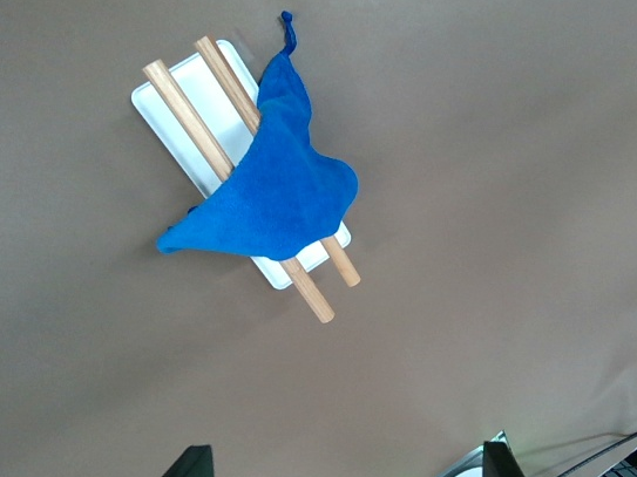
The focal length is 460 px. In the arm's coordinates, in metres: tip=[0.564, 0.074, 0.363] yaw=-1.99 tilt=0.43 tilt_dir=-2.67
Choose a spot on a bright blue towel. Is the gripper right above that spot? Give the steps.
Bright blue towel: pixel (287, 195)
Where the gripper would land: (252, 227)
Error right in the picture ~ 0.022 m
Error up in the picture ~ 0.054 m
Picture right, in the arm's axes = (cos(yaw), sin(yaw)) = (cos(-1.99), sin(-1.99)) = (-0.407, -0.913)
Picture up, in the arm's axes = (-sin(yaw), cos(yaw)) = (0.913, -0.407)
Move = error right * picture right + error up * picture up = 0.022 * (-0.407, -0.913) + 0.054 * (0.913, -0.407) = (0.040, -0.042) m
Target = tip + move = (0.564, 0.074) + (0.040, -0.042) = (0.604, 0.032) m
Length of the move = sqrt(0.040**2 + (-0.042)**2) = 0.058 m
Lined up (within 0.02 m)? 0.058 >= 0.02, so no
